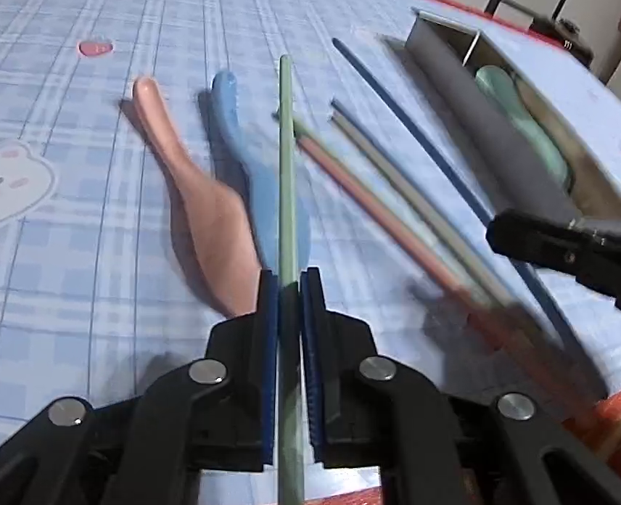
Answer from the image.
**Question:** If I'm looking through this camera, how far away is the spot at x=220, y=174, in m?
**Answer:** Maybe 0.216 m.

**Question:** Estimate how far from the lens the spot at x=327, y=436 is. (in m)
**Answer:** Close to 0.074 m.

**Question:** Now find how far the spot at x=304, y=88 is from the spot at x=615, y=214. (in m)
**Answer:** Around 0.254 m, point to point.

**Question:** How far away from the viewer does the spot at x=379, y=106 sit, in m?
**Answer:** 0.314 m, roughly.

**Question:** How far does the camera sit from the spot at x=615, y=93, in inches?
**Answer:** About 64.7 in from the camera.

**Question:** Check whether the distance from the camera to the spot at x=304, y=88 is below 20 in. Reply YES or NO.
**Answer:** YES

